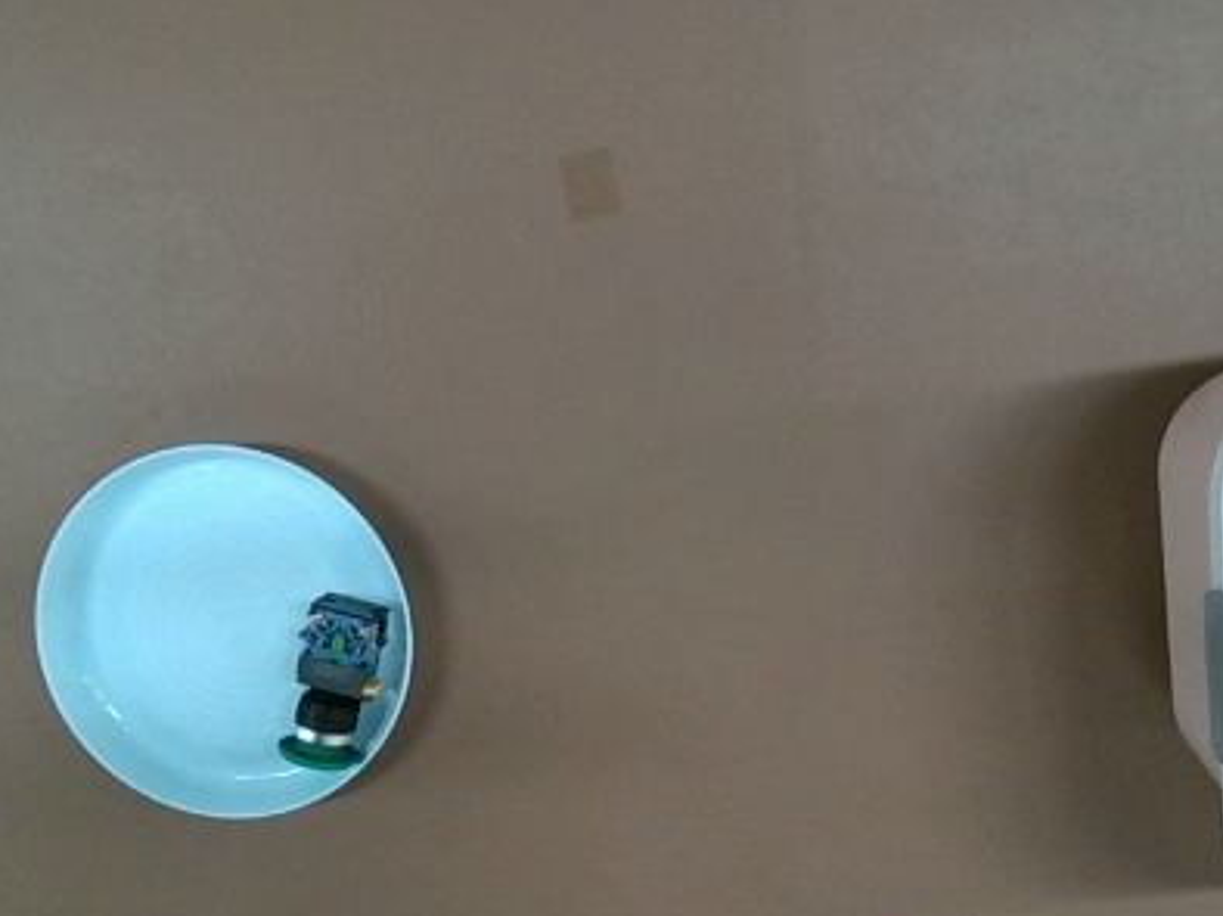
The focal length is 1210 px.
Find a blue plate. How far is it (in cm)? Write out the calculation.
Location: (187, 566)
Edge pixels: (38, 631), (411, 631)
Size in the image = 411 - 38 = 373 px
Real size ≈ 18.4 cm
Distance from the camera = focal length × real size / size in the image = 1210 × 18.4 / 373 = 59.7 cm
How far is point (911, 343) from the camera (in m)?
0.551
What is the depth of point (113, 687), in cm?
59.9
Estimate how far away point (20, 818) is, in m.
0.616
